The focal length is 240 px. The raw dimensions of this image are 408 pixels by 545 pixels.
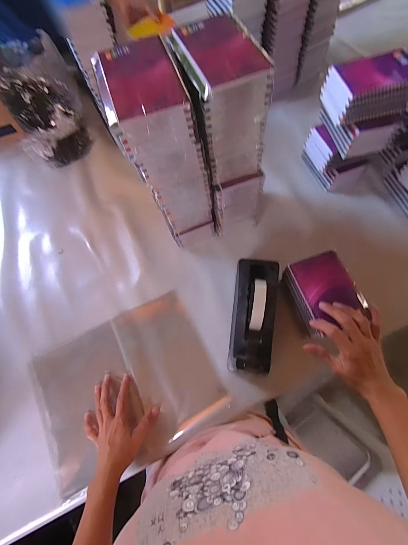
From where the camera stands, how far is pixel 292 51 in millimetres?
620

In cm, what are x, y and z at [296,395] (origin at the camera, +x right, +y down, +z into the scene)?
(47.0, 62.7, 124.7)

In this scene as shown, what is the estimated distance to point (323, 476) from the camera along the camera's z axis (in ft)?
0.723

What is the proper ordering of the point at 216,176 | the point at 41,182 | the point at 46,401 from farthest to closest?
the point at 41,182 → the point at 46,401 → the point at 216,176

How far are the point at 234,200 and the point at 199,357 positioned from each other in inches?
12.48

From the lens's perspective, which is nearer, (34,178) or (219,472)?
(219,472)

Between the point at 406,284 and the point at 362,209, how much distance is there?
0.216 m

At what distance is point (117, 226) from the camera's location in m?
0.599

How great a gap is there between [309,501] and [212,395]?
29.2 cm

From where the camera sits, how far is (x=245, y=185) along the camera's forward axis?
0.442 meters

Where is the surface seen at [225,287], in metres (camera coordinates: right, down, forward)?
(0.047, 0.031, 0.530)

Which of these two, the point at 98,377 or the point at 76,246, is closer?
the point at 98,377

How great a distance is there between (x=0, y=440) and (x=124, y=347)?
0.277 m

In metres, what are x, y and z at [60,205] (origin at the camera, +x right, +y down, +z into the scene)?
(-0.372, -0.173, 0.634)

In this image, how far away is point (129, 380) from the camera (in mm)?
481

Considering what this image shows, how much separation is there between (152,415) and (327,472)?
12.38 inches

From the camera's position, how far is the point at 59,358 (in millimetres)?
498

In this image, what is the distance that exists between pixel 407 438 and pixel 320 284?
229 mm

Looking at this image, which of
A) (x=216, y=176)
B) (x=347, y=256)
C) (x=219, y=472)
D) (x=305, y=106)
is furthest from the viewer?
(x=305, y=106)

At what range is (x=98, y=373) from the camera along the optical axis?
490 millimetres

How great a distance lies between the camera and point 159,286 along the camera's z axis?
550 millimetres

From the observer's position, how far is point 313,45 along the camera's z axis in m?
0.640

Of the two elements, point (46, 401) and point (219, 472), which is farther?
point (46, 401)
